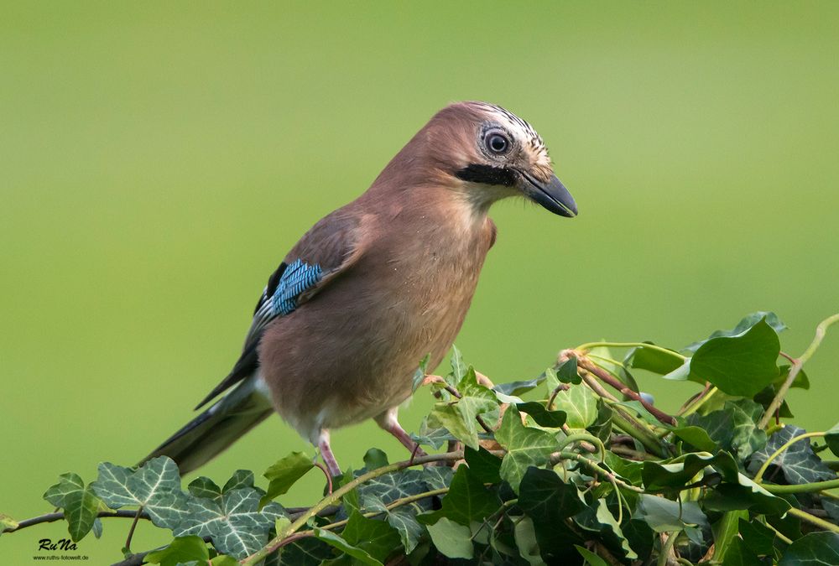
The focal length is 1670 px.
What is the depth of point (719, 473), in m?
0.48
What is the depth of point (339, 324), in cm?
69.3
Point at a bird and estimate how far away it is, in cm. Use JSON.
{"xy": [376, 286], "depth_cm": 68.0}
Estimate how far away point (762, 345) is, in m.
0.51
